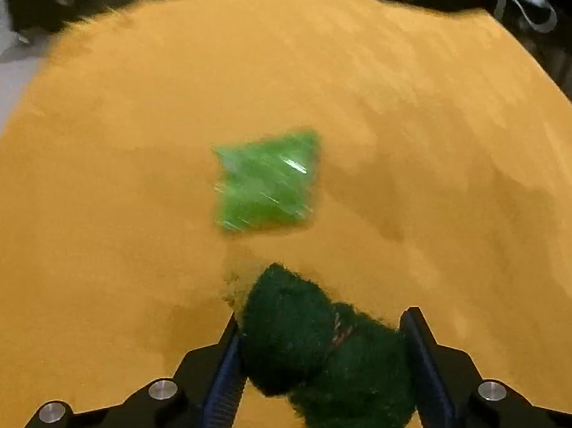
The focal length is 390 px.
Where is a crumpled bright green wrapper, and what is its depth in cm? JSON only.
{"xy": [267, 188], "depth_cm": 19.8}
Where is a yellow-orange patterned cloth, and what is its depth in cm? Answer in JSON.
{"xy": [449, 160], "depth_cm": 26.4}
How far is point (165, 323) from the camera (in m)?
0.16
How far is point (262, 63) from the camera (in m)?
0.30
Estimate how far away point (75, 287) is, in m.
0.16
